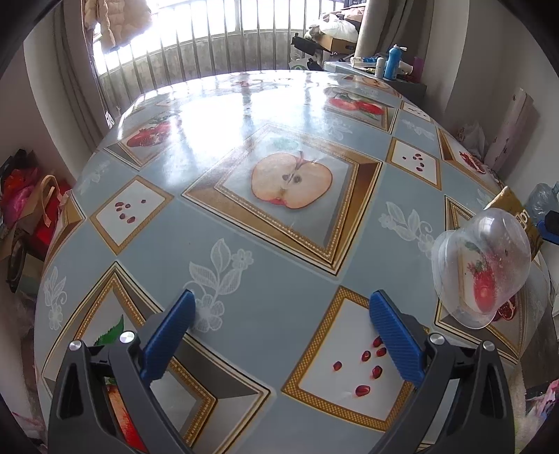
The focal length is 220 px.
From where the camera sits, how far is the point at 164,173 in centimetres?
17.7

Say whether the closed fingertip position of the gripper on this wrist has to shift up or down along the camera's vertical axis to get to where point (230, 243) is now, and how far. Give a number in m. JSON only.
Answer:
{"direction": "up", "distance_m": 0.030}

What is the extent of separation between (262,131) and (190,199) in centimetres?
11.4

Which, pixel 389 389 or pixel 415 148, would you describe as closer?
pixel 389 389

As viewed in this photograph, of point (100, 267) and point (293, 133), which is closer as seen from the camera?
point (100, 267)

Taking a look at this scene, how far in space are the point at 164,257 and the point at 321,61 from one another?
1.805 m

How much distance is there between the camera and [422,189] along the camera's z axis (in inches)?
6.60

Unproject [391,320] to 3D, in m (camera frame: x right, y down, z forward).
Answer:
(0.052, 0.039, 0.084)

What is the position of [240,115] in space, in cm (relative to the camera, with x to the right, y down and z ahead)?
(-4.9, -15.5, 24.2)

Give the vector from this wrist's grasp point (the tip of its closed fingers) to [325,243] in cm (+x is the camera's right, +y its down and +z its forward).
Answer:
(3.0, -3.0, 0.5)

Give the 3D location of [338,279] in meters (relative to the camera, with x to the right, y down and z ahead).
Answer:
(0.035, 0.026, 0.122)

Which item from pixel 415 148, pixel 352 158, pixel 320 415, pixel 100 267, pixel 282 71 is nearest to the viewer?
pixel 320 415

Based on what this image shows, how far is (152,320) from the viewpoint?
0.251ft

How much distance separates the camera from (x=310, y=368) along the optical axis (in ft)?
0.307

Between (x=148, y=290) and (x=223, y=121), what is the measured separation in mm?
214

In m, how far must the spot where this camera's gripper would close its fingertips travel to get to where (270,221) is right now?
0.047

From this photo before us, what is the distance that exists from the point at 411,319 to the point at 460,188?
19.6 cm

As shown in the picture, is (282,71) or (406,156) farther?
(282,71)

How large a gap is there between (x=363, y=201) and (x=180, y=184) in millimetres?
151

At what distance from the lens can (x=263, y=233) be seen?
140mm

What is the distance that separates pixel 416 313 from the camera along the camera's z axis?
107mm

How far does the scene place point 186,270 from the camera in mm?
123

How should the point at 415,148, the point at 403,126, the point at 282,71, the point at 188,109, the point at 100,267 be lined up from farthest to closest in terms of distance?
1. the point at 282,71
2. the point at 188,109
3. the point at 403,126
4. the point at 415,148
5. the point at 100,267

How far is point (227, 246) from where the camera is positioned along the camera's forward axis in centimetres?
13.4

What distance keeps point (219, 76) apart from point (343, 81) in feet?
0.916

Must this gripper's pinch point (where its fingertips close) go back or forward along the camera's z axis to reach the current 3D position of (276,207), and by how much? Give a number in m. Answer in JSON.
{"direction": "forward", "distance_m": 0.022}

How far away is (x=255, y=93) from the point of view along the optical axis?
29.3 centimetres
